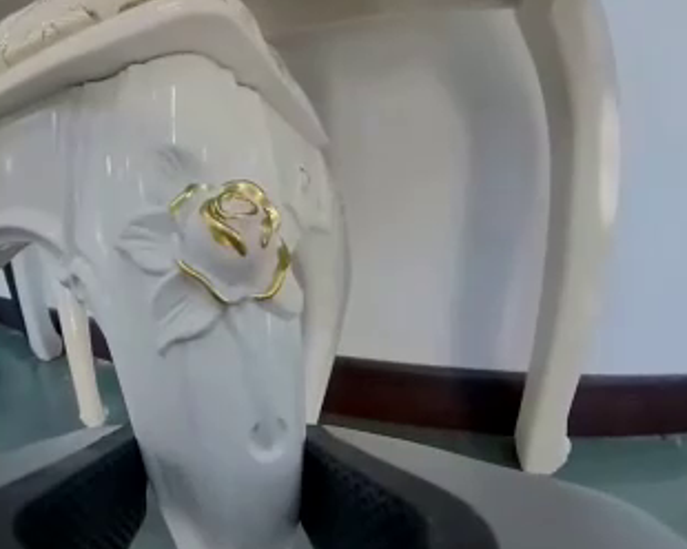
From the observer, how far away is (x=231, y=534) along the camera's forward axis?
0.272 feet

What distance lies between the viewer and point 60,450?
64 mm

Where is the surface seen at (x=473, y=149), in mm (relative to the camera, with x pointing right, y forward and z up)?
(160, 400, 146)

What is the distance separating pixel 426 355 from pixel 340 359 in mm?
121

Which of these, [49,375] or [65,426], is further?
[49,375]

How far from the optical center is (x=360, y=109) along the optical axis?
40.3cm

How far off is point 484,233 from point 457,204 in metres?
0.048

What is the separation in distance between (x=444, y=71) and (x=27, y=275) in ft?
2.620

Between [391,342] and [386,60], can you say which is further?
[391,342]

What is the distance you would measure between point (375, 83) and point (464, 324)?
0.326 metres

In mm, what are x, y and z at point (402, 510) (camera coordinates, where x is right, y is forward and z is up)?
(15, 68, -51)

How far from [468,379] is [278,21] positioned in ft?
1.718

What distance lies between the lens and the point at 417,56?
0.375 m

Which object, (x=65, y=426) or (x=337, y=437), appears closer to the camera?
(x=337, y=437)

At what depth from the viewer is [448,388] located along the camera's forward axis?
47.9 cm

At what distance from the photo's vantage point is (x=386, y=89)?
39.2 cm

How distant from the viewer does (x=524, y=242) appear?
16.56 inches

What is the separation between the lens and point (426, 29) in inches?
14.23

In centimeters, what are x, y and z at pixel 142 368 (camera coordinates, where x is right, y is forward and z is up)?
(-4.6, 6.9, -2.3)

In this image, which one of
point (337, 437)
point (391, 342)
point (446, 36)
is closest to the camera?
point (337, 437)

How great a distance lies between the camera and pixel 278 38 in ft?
1.245

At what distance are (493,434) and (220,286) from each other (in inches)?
20.93

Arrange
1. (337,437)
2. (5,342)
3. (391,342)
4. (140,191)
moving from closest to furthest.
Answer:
1. (140,191)
2. (337,437)
3. (391,342)
4. (5,342)
